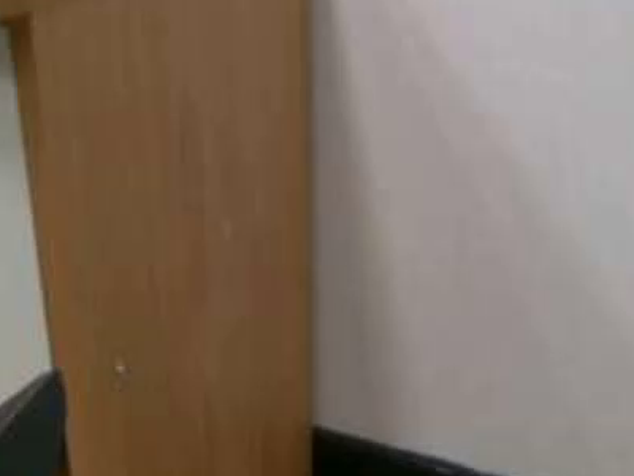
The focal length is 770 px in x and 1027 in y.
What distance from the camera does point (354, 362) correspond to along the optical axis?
2.220ft

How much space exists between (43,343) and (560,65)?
1.230 feet

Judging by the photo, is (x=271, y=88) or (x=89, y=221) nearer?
(x=89, y=221)

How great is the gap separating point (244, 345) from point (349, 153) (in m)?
0.154

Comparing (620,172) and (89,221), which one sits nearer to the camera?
(89,221)

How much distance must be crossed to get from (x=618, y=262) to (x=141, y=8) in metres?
0.381

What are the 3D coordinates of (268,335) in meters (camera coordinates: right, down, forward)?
(-0.036, 0.055, 0.570)

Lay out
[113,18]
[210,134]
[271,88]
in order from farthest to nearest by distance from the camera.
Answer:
[271,88] → [210,134] → [113,18]

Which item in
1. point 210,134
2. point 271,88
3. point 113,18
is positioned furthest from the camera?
point 271,88

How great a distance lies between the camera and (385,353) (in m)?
0.662

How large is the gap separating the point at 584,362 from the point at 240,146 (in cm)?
30.7

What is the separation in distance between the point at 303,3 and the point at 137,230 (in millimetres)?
240

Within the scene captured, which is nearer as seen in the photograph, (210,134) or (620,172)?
(210,134)

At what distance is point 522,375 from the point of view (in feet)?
2.047

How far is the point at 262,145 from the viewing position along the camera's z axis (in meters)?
0.522

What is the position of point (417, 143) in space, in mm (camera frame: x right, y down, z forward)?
(78, -54, 592)

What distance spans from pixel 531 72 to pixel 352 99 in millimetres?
137

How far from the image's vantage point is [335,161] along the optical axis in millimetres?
620

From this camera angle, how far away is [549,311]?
1.964 feet

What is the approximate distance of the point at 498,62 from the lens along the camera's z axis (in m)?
0.552

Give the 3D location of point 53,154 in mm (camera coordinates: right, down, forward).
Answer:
(-109, -25, 315)

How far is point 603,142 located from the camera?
544 millimetres

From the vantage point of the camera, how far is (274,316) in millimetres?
582
